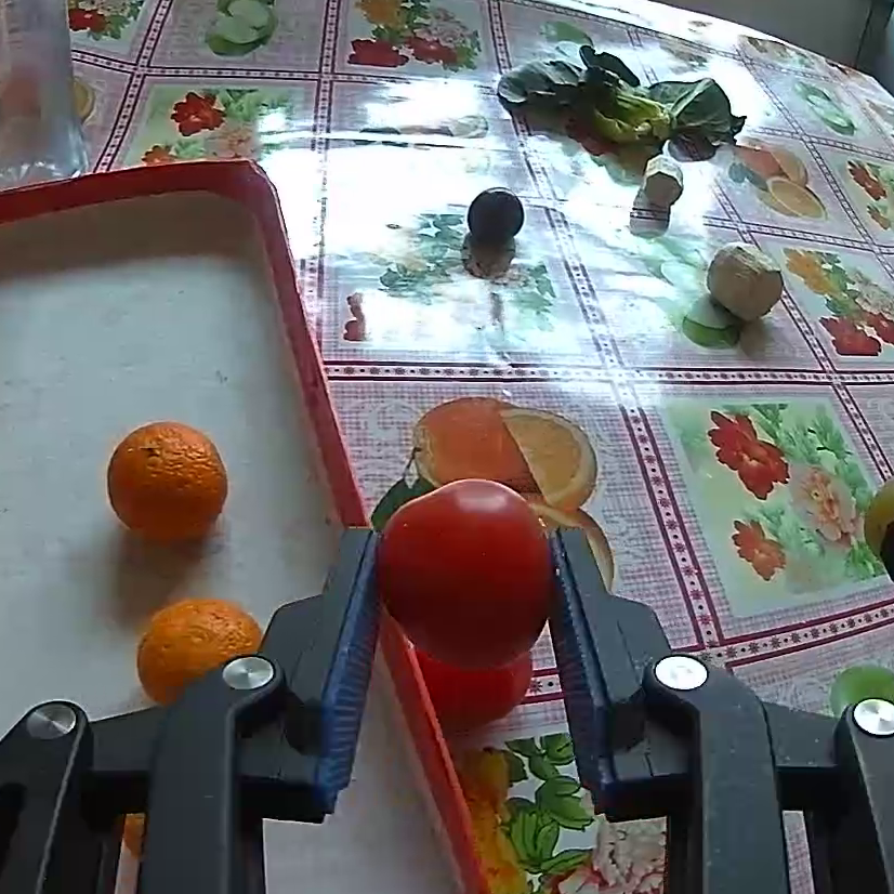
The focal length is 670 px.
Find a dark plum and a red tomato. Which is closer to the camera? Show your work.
Dark plum: pixel (496, 217), depth ≈ 30.7 cm
Red tomato: pixel (465, 568), depth ≈ 10.5 cm
Depths: 10.5 < 30.7
Closer to the camera: red tomato
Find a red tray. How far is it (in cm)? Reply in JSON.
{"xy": [288, 324], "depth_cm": 24.2}
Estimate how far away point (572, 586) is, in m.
0.10
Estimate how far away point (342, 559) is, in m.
0.11
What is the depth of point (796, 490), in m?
0.24
